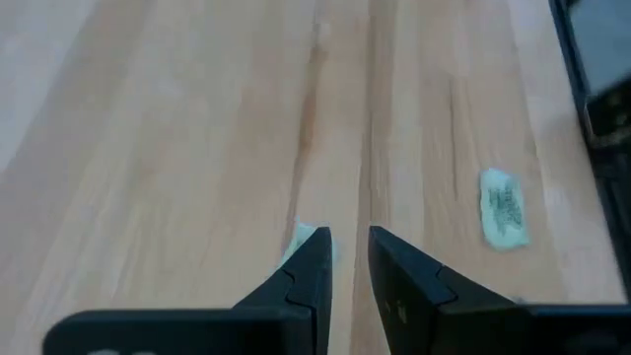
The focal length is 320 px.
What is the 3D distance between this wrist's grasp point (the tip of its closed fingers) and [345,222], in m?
0.10

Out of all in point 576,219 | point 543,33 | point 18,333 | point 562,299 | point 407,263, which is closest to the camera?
point 407,263

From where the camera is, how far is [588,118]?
0.25 m

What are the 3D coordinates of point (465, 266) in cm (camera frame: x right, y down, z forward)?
(9.6, 5.6, 20.7)

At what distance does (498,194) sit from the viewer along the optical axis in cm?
22.6

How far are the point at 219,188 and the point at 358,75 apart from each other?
5.68 inches

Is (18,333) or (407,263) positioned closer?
(407,263)

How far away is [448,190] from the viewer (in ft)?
0.75

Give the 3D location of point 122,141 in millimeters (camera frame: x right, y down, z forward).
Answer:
(-135, -27, 219)

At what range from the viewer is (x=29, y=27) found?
250mm

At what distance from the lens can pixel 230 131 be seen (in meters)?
0.23

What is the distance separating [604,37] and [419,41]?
199mm

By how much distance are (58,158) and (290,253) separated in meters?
0.17

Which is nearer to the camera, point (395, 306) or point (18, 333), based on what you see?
point (395, 306)

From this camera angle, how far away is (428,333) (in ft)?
0.20

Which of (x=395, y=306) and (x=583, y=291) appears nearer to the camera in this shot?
(x=395, y=306)

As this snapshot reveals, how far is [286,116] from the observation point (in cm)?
24.0

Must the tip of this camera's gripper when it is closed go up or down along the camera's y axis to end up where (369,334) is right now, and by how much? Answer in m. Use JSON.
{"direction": "down", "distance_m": 0.071}

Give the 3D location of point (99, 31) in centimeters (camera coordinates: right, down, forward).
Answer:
(-17.7, -12.2, 25.6)

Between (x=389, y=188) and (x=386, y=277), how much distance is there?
0.14 m

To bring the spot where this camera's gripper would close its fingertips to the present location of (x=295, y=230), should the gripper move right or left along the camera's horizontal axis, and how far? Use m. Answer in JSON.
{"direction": "left", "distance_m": 0.025}

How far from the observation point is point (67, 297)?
0.18 m

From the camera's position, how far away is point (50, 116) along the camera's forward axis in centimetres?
22.1

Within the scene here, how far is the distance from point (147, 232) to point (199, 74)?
0.416ft

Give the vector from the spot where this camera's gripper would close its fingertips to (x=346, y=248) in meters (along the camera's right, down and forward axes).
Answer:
(0.008, 0.024, 0.095)

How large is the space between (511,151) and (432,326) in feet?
0.76

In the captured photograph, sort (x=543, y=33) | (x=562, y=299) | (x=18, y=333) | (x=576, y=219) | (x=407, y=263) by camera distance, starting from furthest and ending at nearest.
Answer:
(x=543, y=33), (x=576, y=219), (x=562, y=299), (x=18, y=333), (x=407, y=263)
